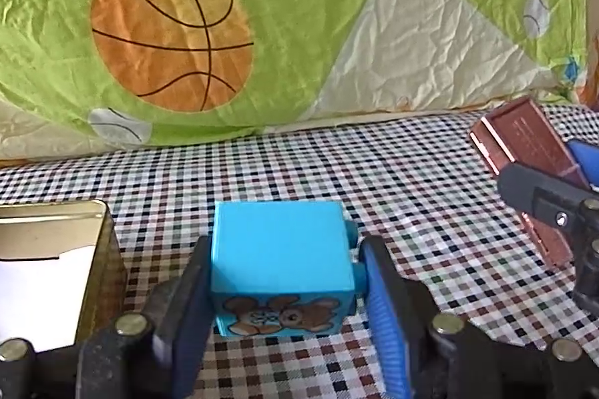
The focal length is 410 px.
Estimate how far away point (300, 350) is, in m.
0.194
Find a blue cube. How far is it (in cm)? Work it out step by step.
Location: (284, 269)
Endpoints: (211, 269), (360, 268)
Size in the image = √((360 − 211)² + (269 − 268)²) = 149 px
Physical size ≈ 4.0 cm
Depth = focal length × physical size ÷ size in the image = 410 × 4.0 ÷ 149 = 11.0 cm
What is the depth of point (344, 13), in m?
0.404
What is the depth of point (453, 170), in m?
0.370
